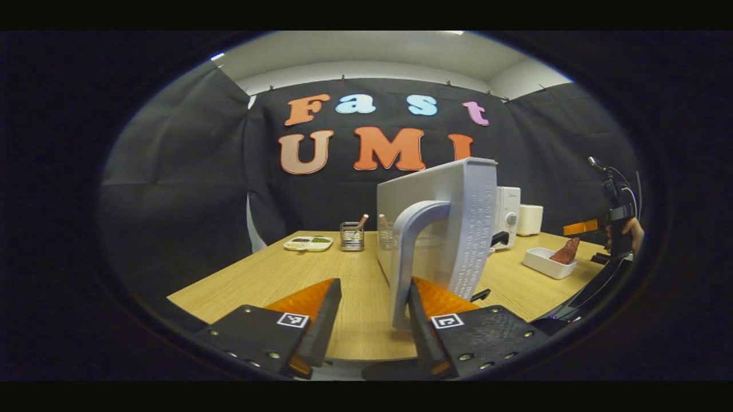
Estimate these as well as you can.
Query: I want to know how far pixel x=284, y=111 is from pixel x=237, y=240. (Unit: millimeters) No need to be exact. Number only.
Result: 971
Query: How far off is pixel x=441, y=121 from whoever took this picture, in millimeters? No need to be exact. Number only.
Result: 914
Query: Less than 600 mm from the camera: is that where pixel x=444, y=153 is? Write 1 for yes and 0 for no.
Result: 0
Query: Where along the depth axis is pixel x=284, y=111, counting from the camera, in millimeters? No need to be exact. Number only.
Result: 945
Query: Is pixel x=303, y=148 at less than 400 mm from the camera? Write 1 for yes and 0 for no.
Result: 0
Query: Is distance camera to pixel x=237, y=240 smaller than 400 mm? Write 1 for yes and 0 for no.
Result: 0
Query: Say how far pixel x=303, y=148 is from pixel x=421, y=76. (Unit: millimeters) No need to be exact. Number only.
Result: 1007
